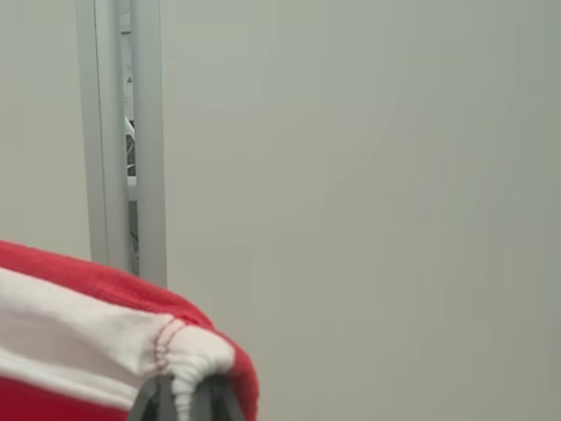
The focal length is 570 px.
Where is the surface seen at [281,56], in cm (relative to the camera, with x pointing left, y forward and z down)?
(0.4, 52.8, -12.7)

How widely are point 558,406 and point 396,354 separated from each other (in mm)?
129

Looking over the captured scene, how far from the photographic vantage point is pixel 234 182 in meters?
0.545

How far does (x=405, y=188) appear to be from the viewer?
51.4cm

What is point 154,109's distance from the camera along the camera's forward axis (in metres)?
0.551

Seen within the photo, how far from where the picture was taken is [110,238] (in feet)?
1.865

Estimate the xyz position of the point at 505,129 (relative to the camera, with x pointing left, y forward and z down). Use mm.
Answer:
(-168, 495, -58)

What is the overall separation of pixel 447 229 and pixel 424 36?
5.90 inches

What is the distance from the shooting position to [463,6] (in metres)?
0.495

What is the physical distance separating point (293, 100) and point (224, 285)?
0.573ft

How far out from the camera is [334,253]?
0.527 meters

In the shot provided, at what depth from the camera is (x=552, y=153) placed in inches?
19.26

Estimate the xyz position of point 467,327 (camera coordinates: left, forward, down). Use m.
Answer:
(-0.154, 0.501, 0.098)

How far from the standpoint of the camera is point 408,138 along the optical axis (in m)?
0.511

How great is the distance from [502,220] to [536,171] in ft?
0.139

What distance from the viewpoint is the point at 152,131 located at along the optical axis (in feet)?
1.813

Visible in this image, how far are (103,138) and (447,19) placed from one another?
31.0cm

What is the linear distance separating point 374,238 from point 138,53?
0.891 feet
